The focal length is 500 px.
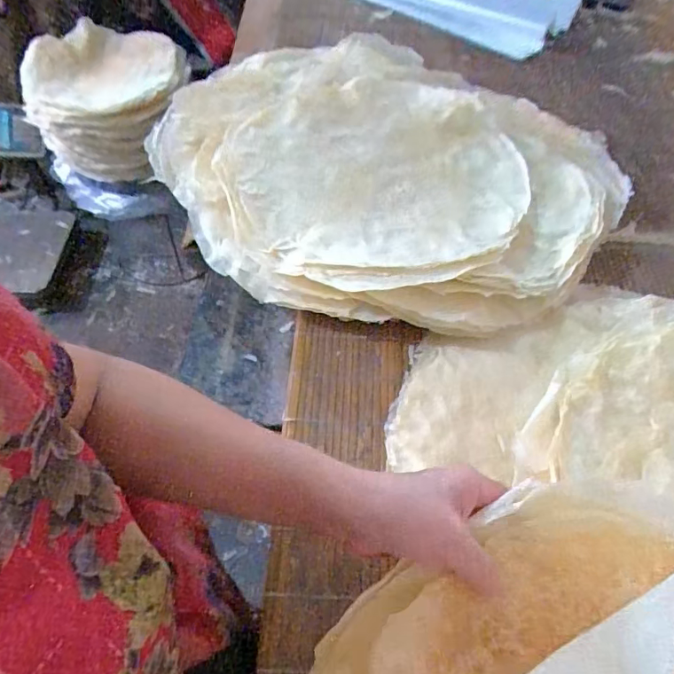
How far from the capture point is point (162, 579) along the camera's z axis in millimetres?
240

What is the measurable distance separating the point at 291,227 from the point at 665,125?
63.1cm

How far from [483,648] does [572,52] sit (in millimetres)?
971

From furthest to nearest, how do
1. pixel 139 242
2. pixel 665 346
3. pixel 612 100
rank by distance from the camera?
1. pixel 139 242
2. pixel 612 100
3. pixel 665 346

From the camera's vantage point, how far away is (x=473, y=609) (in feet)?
0.964

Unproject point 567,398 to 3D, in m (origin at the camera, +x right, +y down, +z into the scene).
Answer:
(0.216, 0.058, 0.466)

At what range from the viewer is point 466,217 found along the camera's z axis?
1.869 feet

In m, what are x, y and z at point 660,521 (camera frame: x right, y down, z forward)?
(0.209, 0.120, 0.322)

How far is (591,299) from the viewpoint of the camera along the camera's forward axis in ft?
1.795

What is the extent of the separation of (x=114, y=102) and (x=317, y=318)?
89.0 cm

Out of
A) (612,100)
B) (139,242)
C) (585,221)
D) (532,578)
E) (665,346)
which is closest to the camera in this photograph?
(532,578)

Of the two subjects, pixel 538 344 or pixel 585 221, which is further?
pixel 585 221

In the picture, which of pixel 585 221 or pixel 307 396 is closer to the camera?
pixel 307 396

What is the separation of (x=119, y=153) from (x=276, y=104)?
65.9 centimetres

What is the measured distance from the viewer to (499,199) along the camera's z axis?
587mm

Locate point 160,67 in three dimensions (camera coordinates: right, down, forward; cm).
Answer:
(-42.9, -65.3, 120.5)

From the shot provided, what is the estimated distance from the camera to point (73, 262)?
5.240 feet

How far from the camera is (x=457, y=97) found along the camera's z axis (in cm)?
66.8

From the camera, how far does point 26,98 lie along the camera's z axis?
116.0cm

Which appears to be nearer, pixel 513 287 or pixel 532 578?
pixel 532 578

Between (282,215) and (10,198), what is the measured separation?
1589 millimetres

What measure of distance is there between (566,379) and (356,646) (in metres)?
0.317

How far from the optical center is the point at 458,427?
1.533ft
